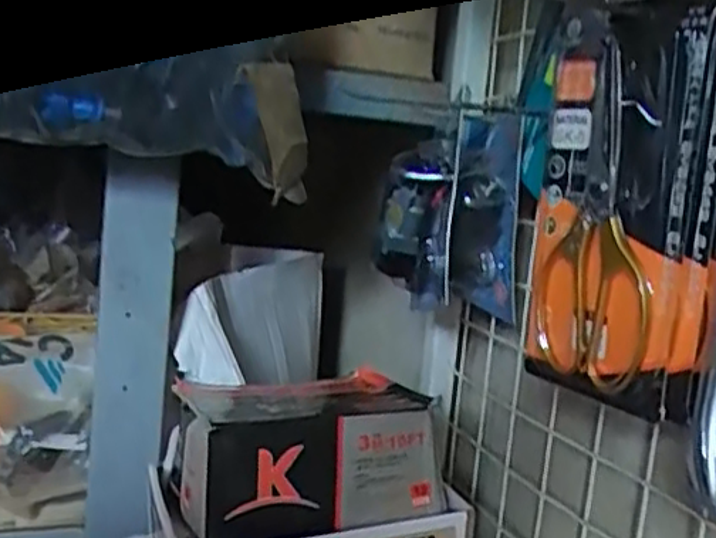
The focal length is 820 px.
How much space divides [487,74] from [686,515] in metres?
0.430

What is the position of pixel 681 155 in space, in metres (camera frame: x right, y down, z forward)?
(0.175, -0.062, 0.444)

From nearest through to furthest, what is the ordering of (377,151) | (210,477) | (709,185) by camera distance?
(709,185) < (210,477) < (377,151)

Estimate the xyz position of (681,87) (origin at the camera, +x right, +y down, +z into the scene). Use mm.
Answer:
(176, -99, 445)

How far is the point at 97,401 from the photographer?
0.749 meters

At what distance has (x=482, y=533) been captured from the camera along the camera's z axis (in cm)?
75.1

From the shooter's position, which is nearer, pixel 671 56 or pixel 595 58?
pixel 671 56

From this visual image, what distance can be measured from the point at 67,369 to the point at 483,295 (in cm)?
44.4

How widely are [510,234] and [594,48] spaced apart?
0.194 m

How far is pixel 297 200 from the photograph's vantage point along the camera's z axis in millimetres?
687

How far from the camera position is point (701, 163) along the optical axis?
0.447 meters

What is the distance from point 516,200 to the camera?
2.147 ft

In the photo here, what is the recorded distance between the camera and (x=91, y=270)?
121.0cm

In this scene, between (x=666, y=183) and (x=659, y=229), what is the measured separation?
2.5 centimetres

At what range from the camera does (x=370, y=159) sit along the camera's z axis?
90.9 centimetres

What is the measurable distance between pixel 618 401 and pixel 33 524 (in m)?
0.568

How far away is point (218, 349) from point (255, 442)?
199mm

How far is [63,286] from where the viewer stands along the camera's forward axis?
1074 mm

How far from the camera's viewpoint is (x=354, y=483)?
2.032 ft

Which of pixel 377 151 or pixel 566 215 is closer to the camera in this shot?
pixel 566 215

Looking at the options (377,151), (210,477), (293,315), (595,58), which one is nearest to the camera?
(595,58)

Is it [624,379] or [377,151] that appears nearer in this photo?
[624,379]

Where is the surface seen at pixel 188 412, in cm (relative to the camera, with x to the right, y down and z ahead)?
(-14.1, 11.9, 67.9)
